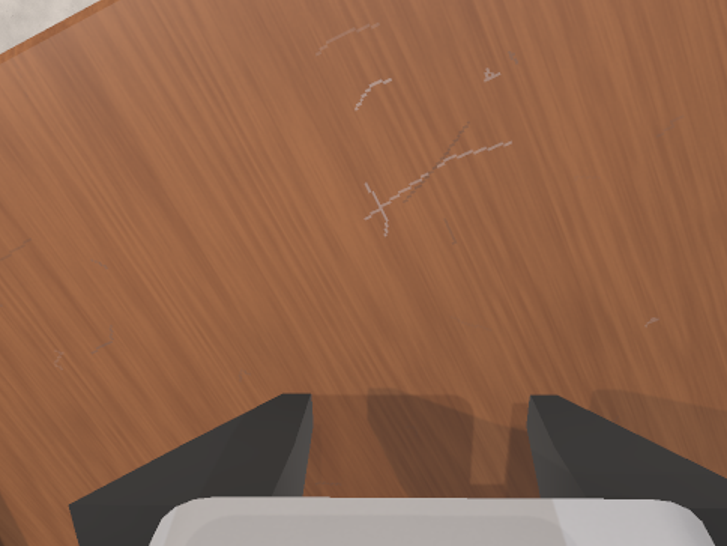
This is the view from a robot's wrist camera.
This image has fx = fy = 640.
Measured from the camera, the closer of point x=218, y=130 and point x=81, y=331 is point x=218, y=130.
Seen from the camera, point x=190, y=62 lies at a depth of 0.13 m.
Point x=445, y=444 sits 0.17 m from the camera.
The distance from the camera to point x=538, y=238 is 0.15 m.
The distance from the camera to point x=433, y=197 comes out to 0.14 m.
The estimated depth of point x=39, y=358 from the camera is 0.17 m.
